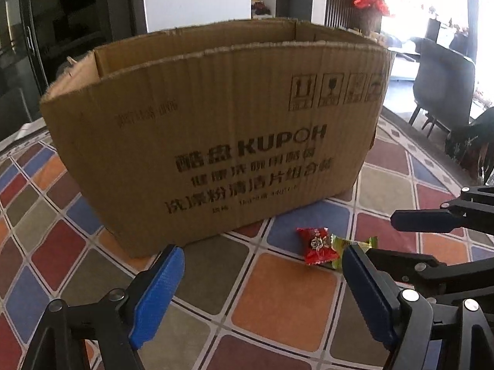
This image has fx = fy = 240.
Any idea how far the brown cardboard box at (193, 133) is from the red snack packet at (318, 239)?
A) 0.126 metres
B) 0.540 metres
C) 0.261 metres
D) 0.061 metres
A
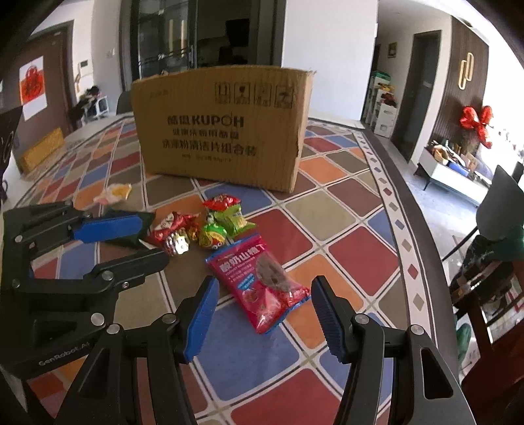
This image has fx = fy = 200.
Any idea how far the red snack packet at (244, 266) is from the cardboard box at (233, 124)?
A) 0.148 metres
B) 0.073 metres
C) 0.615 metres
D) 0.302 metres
A
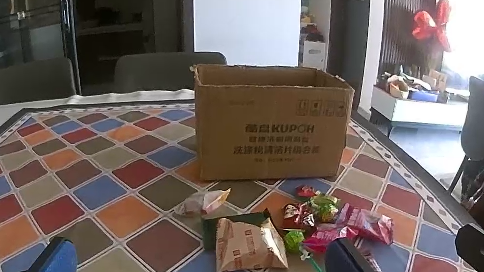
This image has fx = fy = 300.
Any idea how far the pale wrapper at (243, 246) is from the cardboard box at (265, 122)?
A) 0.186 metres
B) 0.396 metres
A
